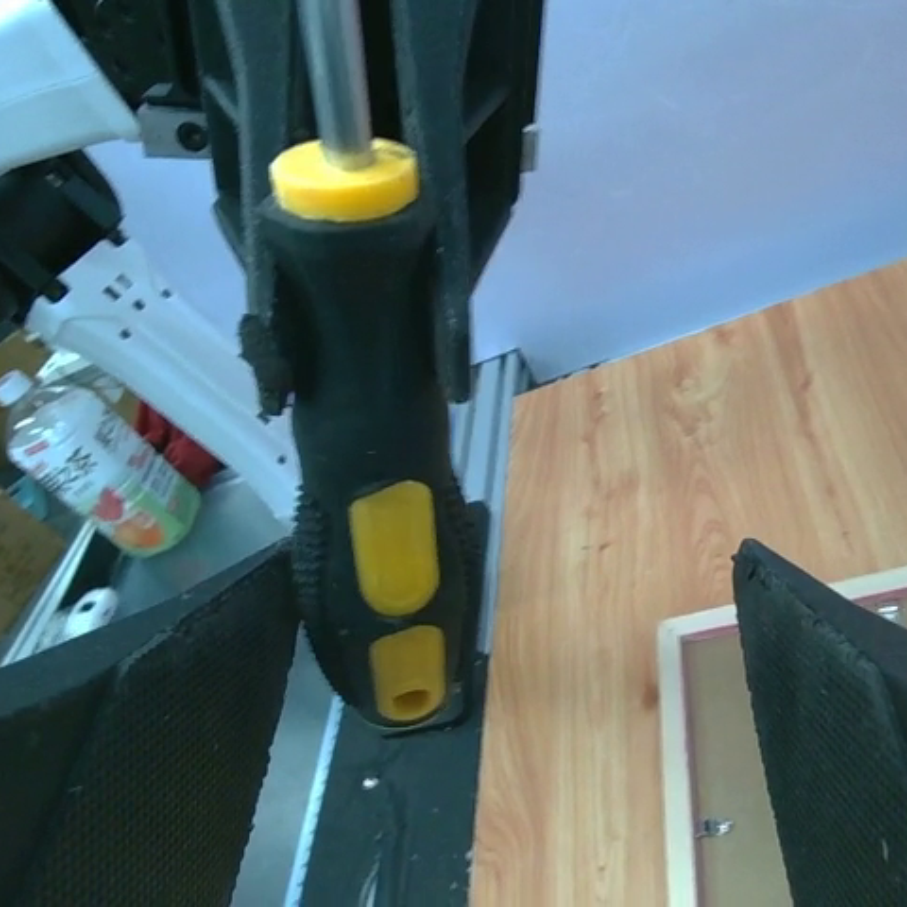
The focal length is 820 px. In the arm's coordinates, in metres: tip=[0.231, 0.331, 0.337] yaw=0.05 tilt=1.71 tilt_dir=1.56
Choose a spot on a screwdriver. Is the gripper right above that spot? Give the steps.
Screwdriver: pixel (382, 548)
Going straight down, the gripper lands at: (517, 555)
Error right in the picture ~ -0.007 m
Error up in the picture ~ -0.022 m
Picture right, in the arm's axes = (cos(yaw), sin(yaw)) = (cos(0.05), sin(0.05)) = (0.999, 0.050)
Picture up, in the arm's axes = (-sin(yaw), cos(yaw)) = (-0.050, 0.999)
Move = error right * picture right + error up * picture up = -0.007 * (0.999, 0.050) + (-0.022) * (-0.050, 0.999) = (-0.006, -0.022) m
New position = tip + move = (0.231, 0.331) + (-0.006, -0.022) = (0.225, 0.309) m
Distance to move = sqrt((-0.006)**2 + (-0.022)**2) = 0.023 m
Lined up (within 0.02 m)? 0.023 >= 0.02, so no
